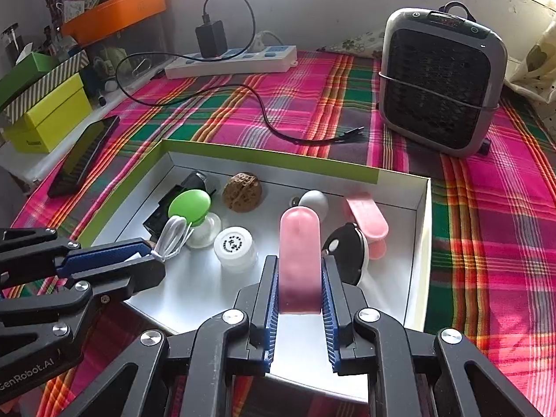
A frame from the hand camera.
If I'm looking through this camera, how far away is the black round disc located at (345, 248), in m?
0.15 m.

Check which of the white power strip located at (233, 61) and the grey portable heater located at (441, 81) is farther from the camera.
The white power strip.

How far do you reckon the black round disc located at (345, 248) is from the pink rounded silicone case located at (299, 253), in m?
0.05 m.

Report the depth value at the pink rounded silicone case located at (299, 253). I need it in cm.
11 cm.

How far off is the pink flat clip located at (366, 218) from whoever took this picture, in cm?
17 cm.

